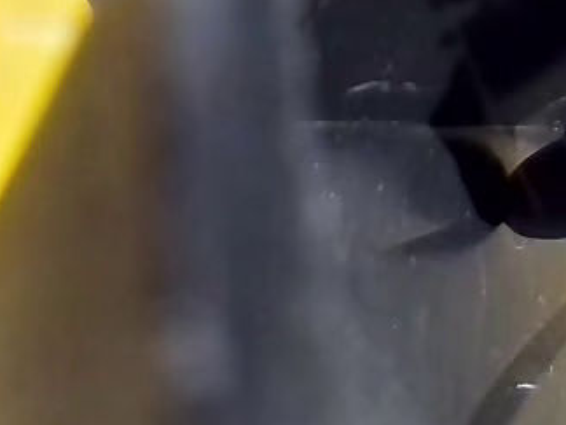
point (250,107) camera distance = 9 cm.
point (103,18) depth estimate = 7 cm.
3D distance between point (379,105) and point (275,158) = 3 cm.
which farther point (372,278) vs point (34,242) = Point (372,278).
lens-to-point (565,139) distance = 10 cm.
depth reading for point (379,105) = 13 cm.
